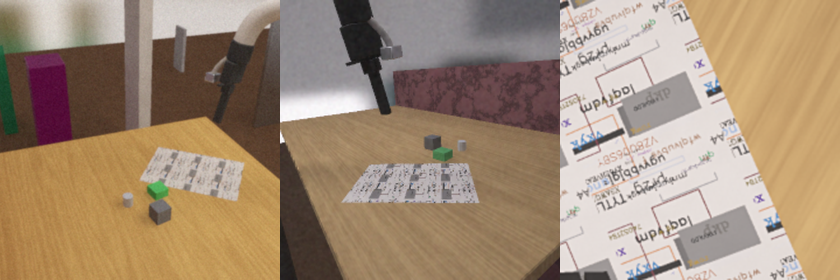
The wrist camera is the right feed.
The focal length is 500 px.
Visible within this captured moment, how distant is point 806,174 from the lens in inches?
11.83

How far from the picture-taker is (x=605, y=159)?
0.938 ft

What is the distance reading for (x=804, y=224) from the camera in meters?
0.300

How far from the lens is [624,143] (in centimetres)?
28.8

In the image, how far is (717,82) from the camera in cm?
29.6

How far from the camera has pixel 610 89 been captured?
0.944 feet

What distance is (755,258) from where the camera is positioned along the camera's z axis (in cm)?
29.5

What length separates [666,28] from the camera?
0.961 ft
